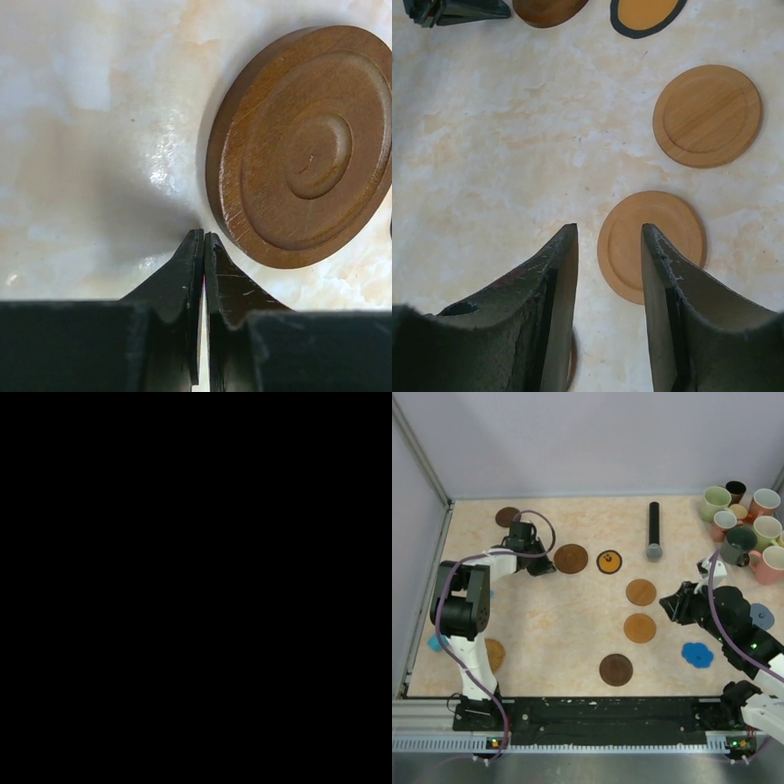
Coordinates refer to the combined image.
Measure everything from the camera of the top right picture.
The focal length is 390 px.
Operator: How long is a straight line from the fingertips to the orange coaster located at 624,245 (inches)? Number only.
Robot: 7.0
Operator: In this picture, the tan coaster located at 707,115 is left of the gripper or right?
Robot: right
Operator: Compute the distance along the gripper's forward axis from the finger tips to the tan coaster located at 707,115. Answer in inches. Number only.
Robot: 6.6
